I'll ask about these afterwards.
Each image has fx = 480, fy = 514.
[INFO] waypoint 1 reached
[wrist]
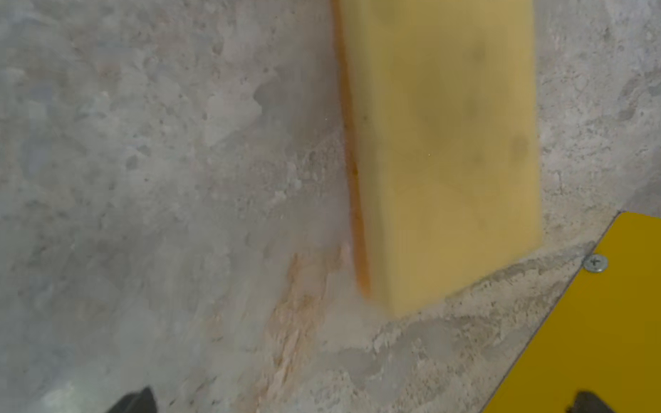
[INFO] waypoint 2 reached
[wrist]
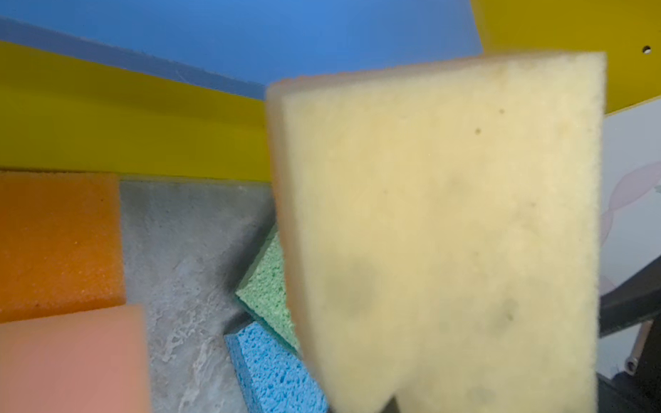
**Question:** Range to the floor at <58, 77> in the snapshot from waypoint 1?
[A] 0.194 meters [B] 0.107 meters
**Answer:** B

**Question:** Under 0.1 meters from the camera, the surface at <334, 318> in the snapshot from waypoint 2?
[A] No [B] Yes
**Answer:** B

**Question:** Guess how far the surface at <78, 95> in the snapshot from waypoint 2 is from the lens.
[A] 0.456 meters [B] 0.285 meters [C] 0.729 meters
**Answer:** B

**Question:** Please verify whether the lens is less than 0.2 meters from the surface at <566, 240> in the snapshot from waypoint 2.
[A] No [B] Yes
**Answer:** B

